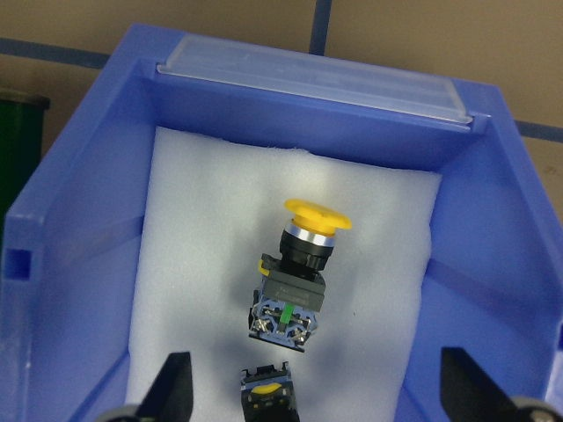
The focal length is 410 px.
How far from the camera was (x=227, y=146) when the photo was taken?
9.29 inches

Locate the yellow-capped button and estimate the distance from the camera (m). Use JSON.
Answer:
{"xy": [303, 269], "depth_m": 0.217}

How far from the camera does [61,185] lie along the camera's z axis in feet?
0.461

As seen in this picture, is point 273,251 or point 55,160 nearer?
point 55,160

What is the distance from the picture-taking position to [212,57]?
0.676 ft

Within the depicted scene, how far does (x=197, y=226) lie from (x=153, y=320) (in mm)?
62

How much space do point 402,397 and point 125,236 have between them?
7.52 inches

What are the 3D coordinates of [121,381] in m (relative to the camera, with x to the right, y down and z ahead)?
(-0.092, 0.097, 0.233)

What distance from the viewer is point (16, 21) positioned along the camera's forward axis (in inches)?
9.89

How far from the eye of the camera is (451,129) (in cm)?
20.9

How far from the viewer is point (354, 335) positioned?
0.822ft

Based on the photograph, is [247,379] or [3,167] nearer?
[3,167]

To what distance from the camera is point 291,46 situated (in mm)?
260

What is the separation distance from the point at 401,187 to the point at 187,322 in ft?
0.495

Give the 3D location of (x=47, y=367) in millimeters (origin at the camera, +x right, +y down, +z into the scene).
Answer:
(-86, 57, 148)

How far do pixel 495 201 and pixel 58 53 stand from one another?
26.7 centimetres

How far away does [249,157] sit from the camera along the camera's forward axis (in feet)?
0.779

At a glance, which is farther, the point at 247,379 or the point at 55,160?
the point at 247,379
